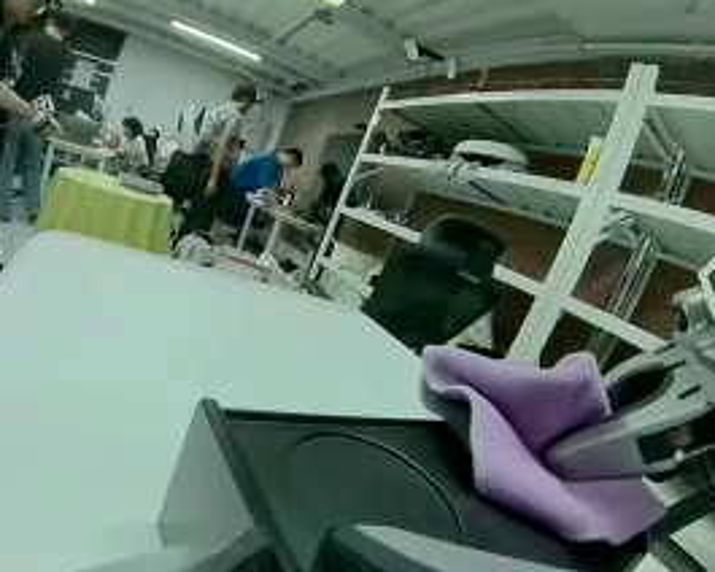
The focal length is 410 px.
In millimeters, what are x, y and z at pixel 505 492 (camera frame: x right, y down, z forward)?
(82, 108, 198)

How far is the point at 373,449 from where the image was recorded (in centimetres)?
20.1

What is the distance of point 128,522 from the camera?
0.565 ft

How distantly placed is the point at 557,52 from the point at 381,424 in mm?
3171

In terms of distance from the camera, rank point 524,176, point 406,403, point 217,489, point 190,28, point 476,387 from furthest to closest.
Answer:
1. point 190,28
2. point 524,176
3. point 406,403
4. point 476,387
5. point 217,489

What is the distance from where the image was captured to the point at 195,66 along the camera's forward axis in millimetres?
5551

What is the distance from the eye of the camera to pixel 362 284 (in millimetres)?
2818

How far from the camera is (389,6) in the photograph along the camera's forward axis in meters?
3.530

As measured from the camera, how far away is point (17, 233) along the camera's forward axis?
8.776 feet

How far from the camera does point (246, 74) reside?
5.714 m

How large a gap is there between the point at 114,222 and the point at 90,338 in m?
1.578

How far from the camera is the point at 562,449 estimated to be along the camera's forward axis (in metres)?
0.224

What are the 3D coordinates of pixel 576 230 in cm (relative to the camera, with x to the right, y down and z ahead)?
(85.8, -22.7, 154.6)

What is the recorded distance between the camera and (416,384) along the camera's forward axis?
1.905 ft

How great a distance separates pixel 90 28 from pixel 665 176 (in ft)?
23.698

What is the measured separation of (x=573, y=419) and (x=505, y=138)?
2877mm

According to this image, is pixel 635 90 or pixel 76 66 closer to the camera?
pixel 635 90

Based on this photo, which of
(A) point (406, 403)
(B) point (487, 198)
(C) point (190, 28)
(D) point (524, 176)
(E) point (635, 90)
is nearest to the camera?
(A) point (406, 403)

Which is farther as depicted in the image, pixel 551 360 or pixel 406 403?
pixel 551 360

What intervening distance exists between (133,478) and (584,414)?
0.277m

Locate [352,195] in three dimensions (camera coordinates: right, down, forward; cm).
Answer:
(-3.9, -77.7, 349.0)

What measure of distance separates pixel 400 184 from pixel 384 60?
2.073 metres
